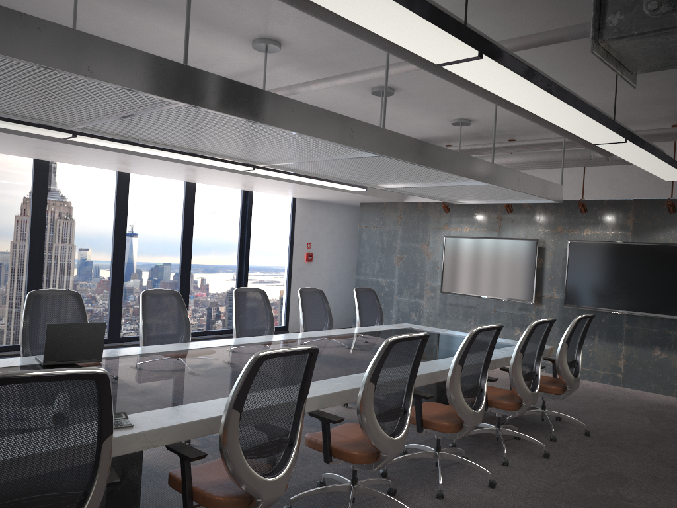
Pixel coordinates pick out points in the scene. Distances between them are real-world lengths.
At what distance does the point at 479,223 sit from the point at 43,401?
8.18 metres

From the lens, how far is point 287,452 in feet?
9.26

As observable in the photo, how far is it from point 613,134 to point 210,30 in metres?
3.20

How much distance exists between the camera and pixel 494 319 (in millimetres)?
9203

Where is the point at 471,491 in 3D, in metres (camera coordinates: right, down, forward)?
(0.92, 1.64, 4.05)

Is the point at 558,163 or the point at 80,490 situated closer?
the point at 80,490

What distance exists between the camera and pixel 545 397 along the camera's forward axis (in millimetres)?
5642

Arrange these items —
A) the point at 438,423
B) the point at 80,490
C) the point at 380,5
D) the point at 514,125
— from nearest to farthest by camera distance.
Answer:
1. the point at 380,5
2. the point at 80,490
3. the point at 438,423
4. the point at 514,125

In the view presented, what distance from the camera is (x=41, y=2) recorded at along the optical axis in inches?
176

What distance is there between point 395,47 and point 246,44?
2106 millimetres

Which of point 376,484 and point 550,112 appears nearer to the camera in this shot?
point 550,112

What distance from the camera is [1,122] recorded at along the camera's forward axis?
4651 mm

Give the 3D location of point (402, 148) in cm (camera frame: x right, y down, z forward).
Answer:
(47, -77, 431)

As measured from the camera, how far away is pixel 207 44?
5.18 metres

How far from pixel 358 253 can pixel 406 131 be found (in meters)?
3.35

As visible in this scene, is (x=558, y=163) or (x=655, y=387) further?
(x=655, y=387)

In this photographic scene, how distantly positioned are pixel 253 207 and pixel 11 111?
6891 mm

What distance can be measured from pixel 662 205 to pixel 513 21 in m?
4.62

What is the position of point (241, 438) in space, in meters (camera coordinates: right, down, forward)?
(-0.44, 0.84, 2.68)

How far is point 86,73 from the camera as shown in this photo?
8.43 feet

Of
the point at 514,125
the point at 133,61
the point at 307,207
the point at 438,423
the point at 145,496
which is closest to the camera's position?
the point at 133,61

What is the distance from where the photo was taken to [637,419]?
6252 mm

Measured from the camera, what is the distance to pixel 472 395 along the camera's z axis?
13.5ft
